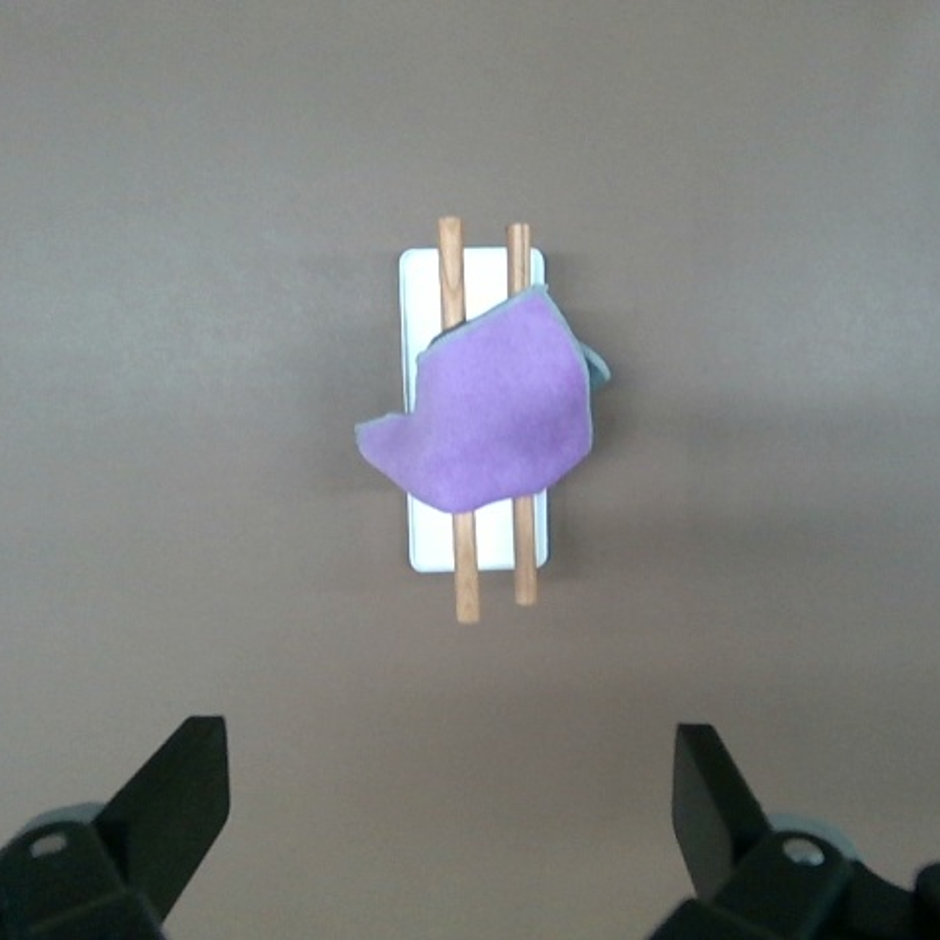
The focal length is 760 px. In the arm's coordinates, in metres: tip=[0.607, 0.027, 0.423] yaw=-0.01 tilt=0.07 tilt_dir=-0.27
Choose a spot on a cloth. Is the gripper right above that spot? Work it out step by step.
Cloth: pixel (498, 425)
Going straight down, the gripper lands at: (451, 530)
Offset right in the image ≈ 0.028 m
Offset up in the image ≈ 0.063 m
Image right, in the arm's axes = (cos(yaw), sin(yaw)) = (cos(-0.01), sin(-0.01)) = (1.000, -0.010)
Image up, in the arm's axes = (-sin(yaw), cos(yaw)) = (0.010, 1.000)
Move = offset right · image right + offset up · image up = 0.028 · (1.000, -0.010) + 0.063 · (0.010, 1.000) = (0.029, 0.063) m
Target = tip + move = (0.607, 0.027) + (0.029, 0.063) = (0.636, 0.090) m
Distance to move = √(0.029² + 0.063²) = 0.069 m
Lined up (within 0.02 m)? 0.069 ≥ 0.02, so no
